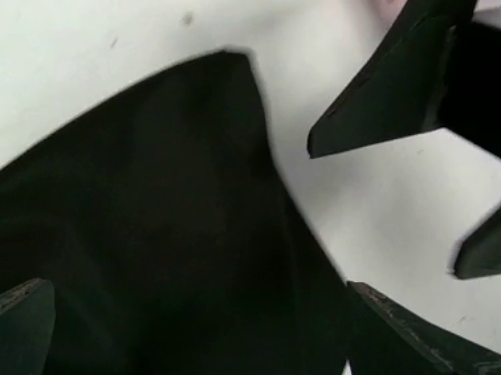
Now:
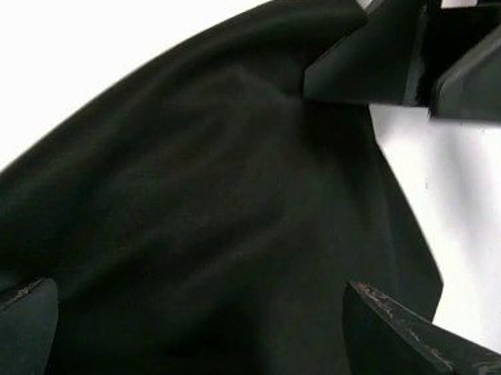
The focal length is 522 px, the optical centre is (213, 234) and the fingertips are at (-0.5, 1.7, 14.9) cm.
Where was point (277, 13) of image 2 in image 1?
[179, 79]
